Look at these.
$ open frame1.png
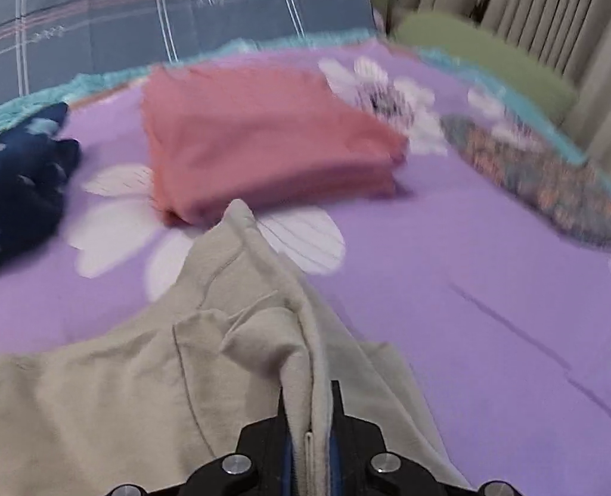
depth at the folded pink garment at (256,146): 11in
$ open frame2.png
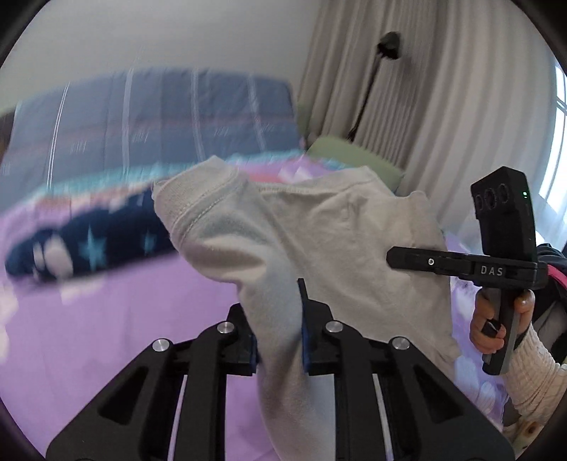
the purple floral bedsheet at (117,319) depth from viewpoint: 7in
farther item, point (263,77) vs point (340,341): point (263,77)
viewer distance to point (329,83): 47in
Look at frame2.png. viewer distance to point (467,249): 22in
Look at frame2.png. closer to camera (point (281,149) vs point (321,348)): point (321,348)
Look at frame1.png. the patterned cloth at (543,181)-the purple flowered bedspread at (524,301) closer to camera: the purple flowered bedspread
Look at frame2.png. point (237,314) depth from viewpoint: 3in
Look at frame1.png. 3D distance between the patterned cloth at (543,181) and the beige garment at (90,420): 18in
